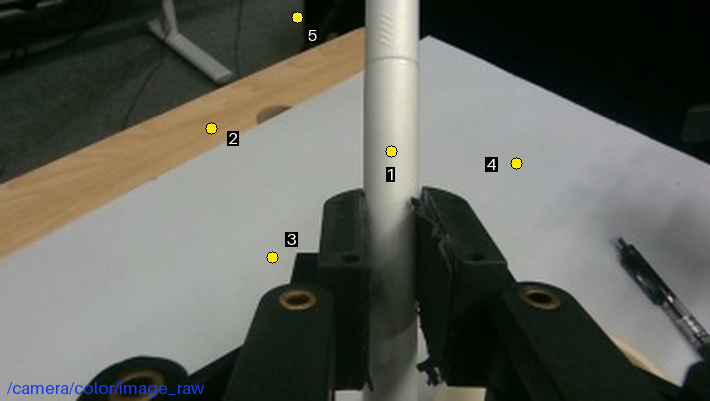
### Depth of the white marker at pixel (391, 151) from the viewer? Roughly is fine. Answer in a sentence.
From the lens, the white marker at pixel (391, 151) is about 0.09 m away.

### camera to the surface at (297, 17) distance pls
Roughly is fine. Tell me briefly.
The surface at (297, 17) sits 1.97 m from the camera.

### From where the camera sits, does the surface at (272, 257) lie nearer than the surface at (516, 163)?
Yes.

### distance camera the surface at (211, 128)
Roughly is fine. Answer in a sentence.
The surface at (211, 128) appears at a camera distance of 0.45 m.

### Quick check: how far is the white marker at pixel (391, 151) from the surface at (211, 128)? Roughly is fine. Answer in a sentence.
The white marker at pixel (391, 151) and the surface at (211, 128) sit about 0.40 m from each other.

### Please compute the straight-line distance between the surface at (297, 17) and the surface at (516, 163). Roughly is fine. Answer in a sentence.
The 3D distance between the surface at (297, 17) and the surface at (516, 163) comes to 1.76 m.

